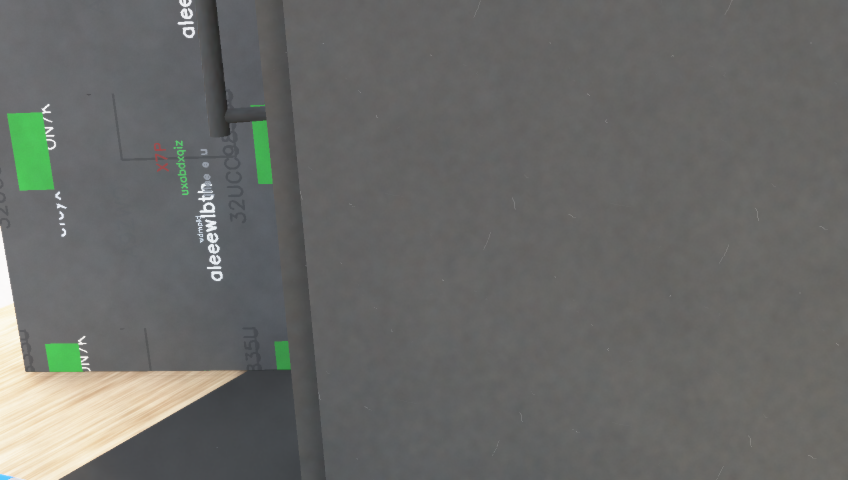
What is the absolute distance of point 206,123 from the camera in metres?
0.779

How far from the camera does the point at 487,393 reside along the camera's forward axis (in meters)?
0.511

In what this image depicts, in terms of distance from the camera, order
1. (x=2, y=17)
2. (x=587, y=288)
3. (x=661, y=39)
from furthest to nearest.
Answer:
1. (x=2, y=17)
2. (x=587, y=288)
3. (x=661, y=39)

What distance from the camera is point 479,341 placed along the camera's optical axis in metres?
0.504

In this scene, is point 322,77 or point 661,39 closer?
point 661,39

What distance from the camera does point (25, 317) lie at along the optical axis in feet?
2.748

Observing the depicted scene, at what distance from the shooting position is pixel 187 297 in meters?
0.820

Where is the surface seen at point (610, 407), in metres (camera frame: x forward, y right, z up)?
(0.493, 0.077, -0.069)

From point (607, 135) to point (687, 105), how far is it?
0.106 ft

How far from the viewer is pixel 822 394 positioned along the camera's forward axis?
0.461 meters

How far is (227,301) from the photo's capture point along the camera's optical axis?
817 millimetres

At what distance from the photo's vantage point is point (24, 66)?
0.780 meters

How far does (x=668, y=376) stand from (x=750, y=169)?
0.301ft

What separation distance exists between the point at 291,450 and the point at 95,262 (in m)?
0.210

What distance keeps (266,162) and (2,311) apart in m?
0.330

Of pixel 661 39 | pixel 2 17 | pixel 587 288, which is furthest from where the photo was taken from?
pixel 2 17

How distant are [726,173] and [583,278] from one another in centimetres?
7.1

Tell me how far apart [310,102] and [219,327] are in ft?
1.183

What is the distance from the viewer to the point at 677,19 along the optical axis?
17.15 inches

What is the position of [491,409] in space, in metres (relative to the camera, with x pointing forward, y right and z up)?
(0.512, 0.029, -0.073)

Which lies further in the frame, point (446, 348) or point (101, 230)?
point (101, 230)

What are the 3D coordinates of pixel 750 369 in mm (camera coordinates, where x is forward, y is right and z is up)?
(468, 128, -51)
